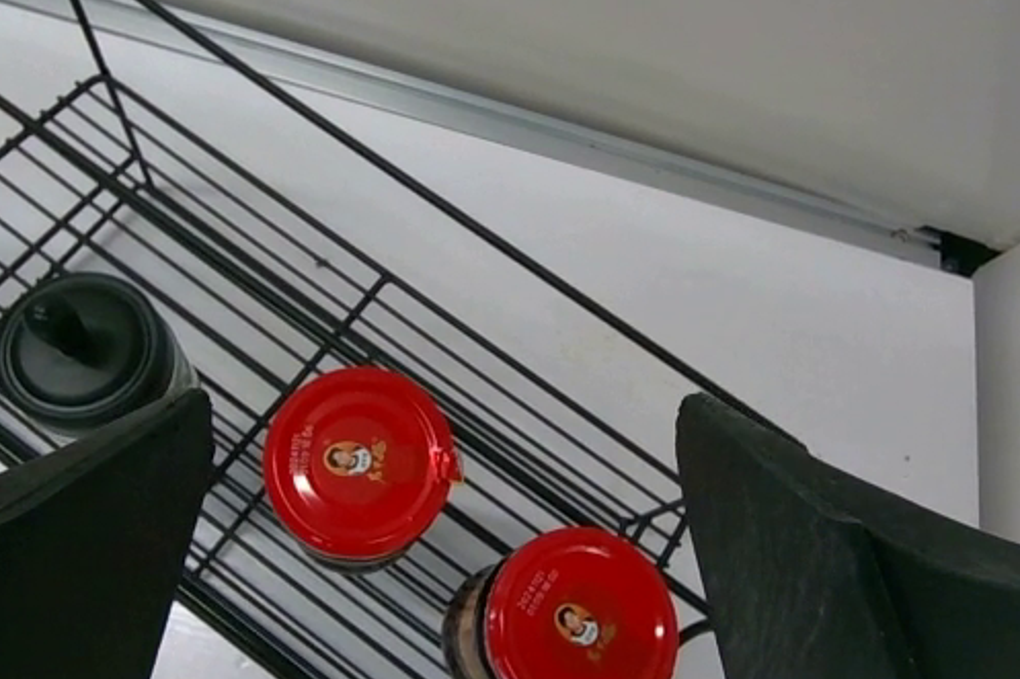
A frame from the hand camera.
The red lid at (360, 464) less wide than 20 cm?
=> yes
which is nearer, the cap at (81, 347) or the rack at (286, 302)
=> cap
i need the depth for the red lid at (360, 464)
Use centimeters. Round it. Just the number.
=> 27
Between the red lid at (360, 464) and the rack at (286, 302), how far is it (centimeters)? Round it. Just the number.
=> 31
